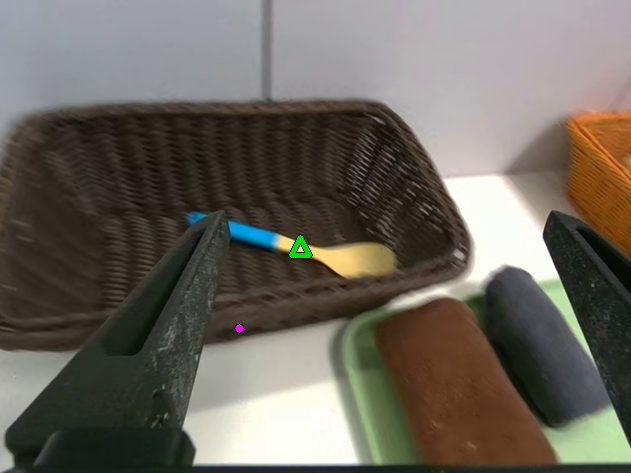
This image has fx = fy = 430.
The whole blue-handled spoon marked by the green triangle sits 38.0 cm from the camera.
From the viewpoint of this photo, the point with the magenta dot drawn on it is 30.4 cm away.
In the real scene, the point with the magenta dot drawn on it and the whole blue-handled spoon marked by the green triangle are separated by 10.3 cm, point to point.
